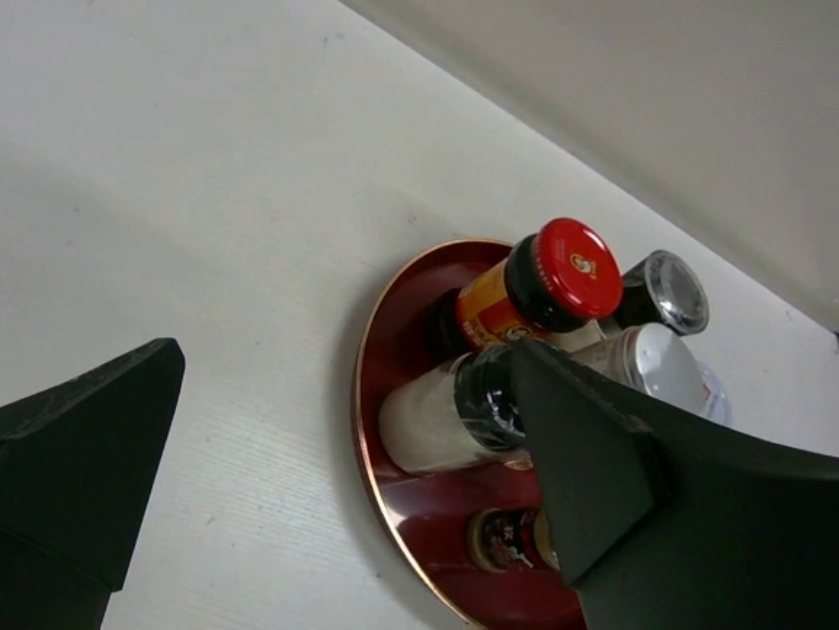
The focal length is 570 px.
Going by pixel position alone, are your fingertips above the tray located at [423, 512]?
Yes
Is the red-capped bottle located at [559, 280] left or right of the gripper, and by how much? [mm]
Right 118 mm
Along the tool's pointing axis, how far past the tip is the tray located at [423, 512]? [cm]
4.2 cm
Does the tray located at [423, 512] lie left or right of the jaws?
Right
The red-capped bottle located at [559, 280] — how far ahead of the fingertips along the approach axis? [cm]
12.9 cm
